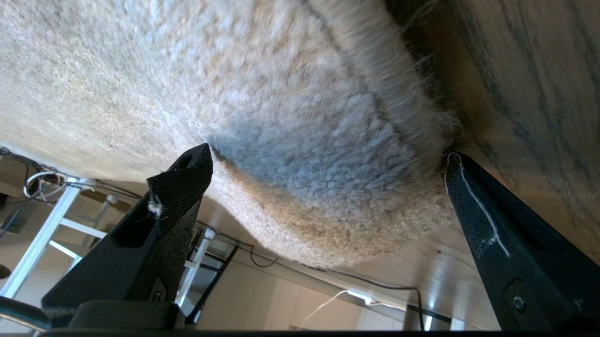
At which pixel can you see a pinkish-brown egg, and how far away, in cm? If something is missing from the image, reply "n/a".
n/a
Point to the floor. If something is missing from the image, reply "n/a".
column 539, row 94
